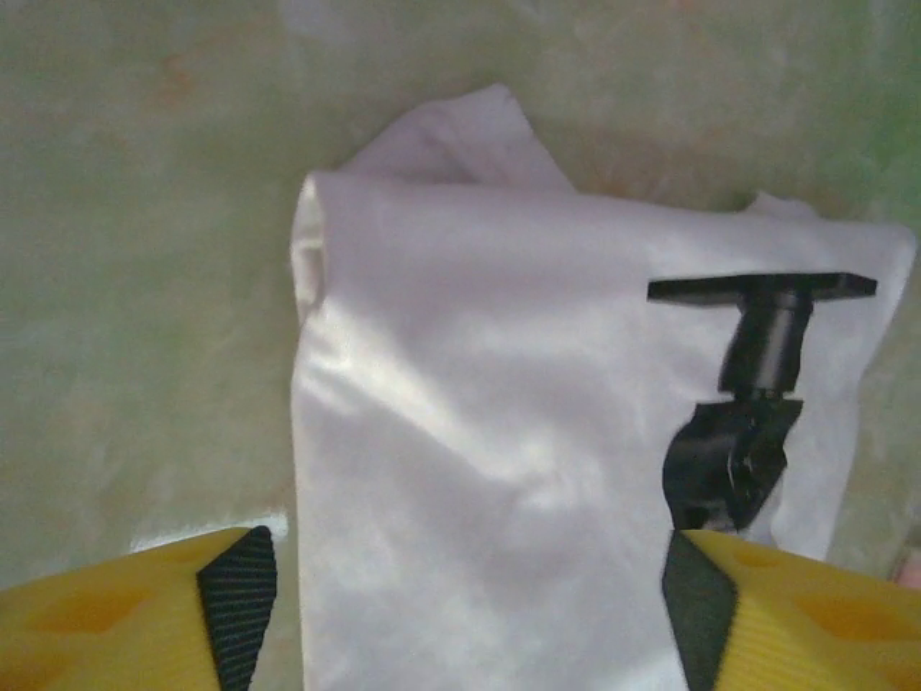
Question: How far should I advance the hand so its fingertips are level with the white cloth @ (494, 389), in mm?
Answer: 71 mm ahead.

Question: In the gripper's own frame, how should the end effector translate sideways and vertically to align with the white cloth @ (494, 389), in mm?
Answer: Move 7 mm to the right and 20 mm down.

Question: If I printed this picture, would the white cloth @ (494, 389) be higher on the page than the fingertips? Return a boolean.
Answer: True.

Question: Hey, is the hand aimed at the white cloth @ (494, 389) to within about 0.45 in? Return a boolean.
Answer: False

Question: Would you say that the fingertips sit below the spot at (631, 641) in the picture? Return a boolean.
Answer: False.

